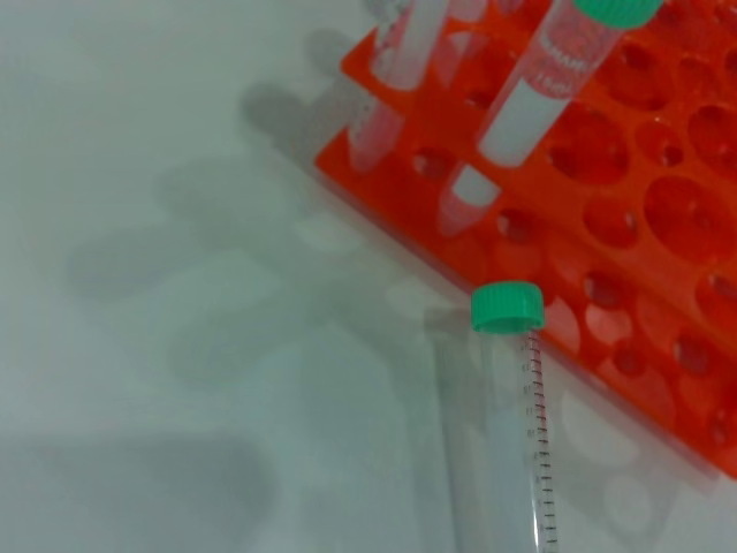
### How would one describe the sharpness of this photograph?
Somewhat soft and slightly blurry.

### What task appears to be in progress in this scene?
Apparently handling tubes near a rack.

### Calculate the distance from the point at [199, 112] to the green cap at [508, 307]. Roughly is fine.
12 cm

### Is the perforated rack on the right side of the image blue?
No, the rack is red.

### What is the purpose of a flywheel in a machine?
To store rotational energy and smooth motion.

